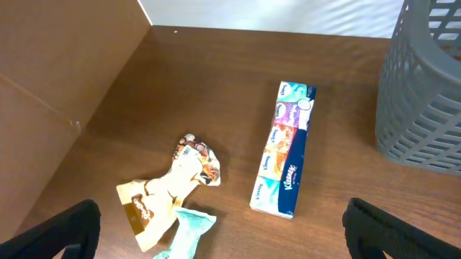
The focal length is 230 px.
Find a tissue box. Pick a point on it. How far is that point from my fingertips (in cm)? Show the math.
Where the fingertips would meet: pixel (228, 212), depth ≈ 9.5 cm
Tissue box: pixel (284, 150), depth ≈ 42.8 cm
Forward = object depth - fingertip depth = 42.8 - 9.5 = 33.3 cm
Right of the fingertips ≈ 9.7 cm
Down from the fingertips ≈ 0.3 cm
Distance = √(forward² + right² + down²) = √(33.3² + 9.7² + 0.3²) = 34.7 cm
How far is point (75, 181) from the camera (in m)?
0.557
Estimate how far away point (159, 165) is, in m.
0.531
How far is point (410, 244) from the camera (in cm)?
6.2
